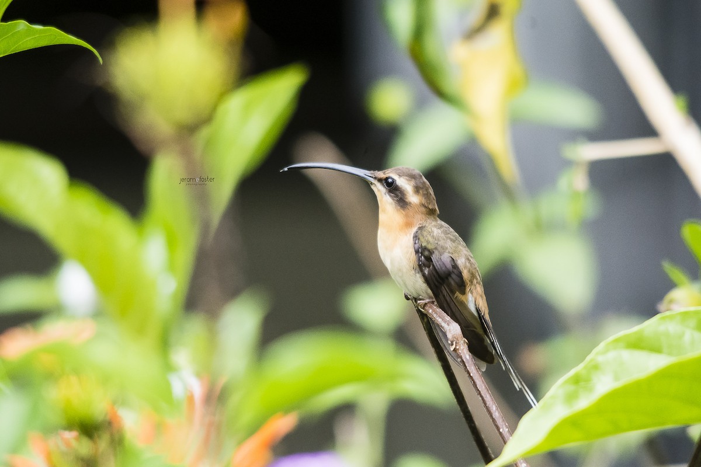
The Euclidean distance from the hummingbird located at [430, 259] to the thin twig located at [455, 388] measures 4 cm.
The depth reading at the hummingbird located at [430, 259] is 28 cm.
